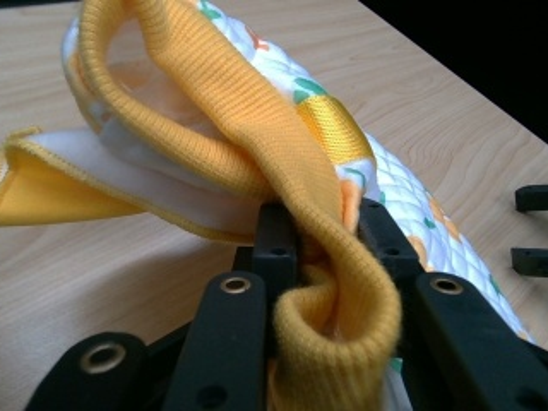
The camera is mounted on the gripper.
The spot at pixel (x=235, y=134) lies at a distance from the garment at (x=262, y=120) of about 8 millimeters.
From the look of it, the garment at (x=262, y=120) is 93 millimeters from the camera.
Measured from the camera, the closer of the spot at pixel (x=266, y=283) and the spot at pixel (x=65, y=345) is the spot at pixel (x=266, y=283).
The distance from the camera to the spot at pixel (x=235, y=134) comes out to 91 millimeters.
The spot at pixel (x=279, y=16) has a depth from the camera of 427 millimeters.
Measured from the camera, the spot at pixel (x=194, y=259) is 228 millimeters away.
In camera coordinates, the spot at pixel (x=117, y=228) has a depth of 229 millimeters.
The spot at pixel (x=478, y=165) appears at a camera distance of 346 millimeters.
